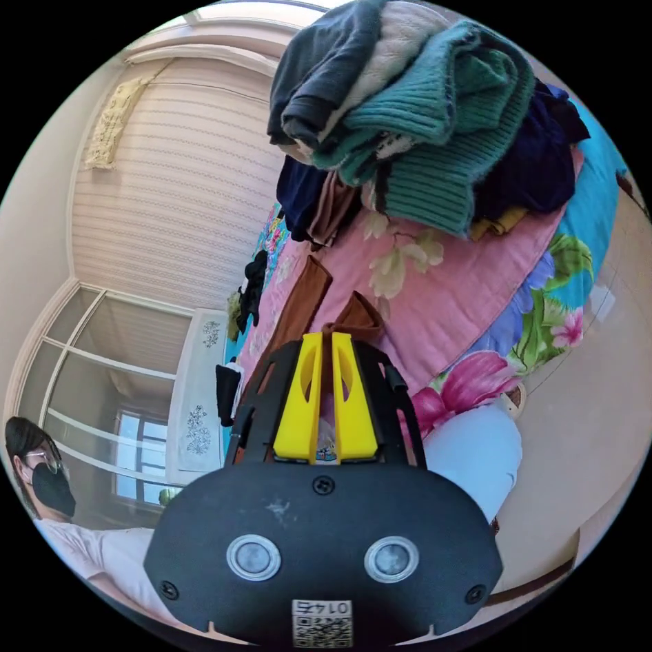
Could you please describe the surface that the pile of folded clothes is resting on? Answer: The clothes are resting on a bed with colourful floral bedding.
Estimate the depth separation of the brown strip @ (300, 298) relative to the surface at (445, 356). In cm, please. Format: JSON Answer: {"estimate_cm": 26.6}
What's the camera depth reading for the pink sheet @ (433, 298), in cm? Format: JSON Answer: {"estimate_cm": 18.7}
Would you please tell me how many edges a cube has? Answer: 12 edges
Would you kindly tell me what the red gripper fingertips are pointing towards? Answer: The gripper fingertips are yellow, not red; they point towards brown fabric.
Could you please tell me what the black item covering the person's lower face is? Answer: A face mask
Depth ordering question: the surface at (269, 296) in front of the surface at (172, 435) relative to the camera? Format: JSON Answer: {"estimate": true}
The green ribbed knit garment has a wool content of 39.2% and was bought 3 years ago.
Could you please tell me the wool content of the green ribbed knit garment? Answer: 39.2%
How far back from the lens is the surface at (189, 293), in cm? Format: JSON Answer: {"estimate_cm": 162.2}
